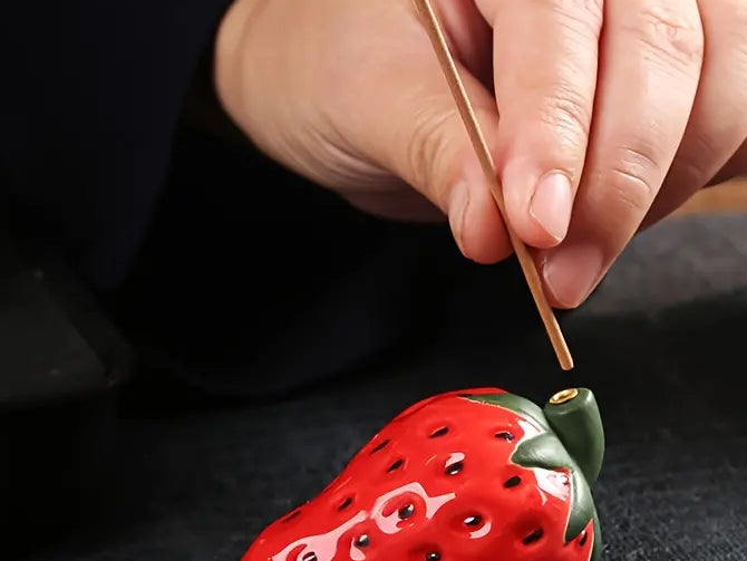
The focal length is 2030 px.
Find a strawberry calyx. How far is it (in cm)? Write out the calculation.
Pixel: (562, 446)
Endpoints: (515, 394), (599, 547)
Size in pixels = sqrt((599 - 515)^2 + (547 - 394)^2) = 175 px
True size: about 3.1 cm
Depth = focal length * true size / size in pixels = 2030 * 3.1 / 175 = 36.0 cm
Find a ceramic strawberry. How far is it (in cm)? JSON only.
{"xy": [440, 525], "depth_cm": 34.7}
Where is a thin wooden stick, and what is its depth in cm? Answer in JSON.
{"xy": [477, 141], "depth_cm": 34.6}
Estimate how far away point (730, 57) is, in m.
0.39
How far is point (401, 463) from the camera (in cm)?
35.6
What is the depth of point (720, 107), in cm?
38.9
